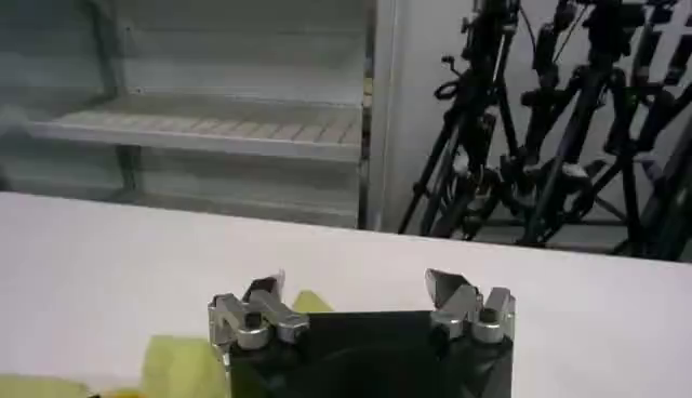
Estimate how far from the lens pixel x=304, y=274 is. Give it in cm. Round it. About 31 cm.
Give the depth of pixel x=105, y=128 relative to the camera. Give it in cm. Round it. About 90 cm.
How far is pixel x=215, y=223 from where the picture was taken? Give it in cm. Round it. About 38 cm.
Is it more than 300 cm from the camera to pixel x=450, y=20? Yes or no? No.
